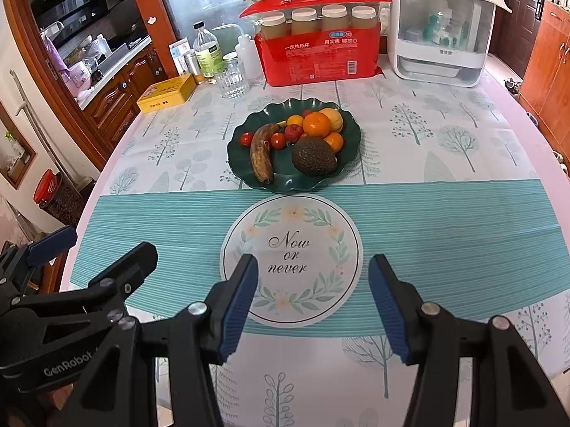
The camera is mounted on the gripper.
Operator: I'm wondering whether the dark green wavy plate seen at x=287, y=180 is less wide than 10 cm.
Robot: Nope.
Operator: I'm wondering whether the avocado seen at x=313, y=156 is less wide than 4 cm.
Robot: Nope.
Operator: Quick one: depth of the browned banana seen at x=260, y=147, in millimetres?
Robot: 421 mm.
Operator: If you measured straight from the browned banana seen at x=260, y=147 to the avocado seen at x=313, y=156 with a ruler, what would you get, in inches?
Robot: 4.1 in.
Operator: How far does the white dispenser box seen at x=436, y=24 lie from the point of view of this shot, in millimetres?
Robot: 439 mm.
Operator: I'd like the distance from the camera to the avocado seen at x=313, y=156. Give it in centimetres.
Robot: 37.4 cm.
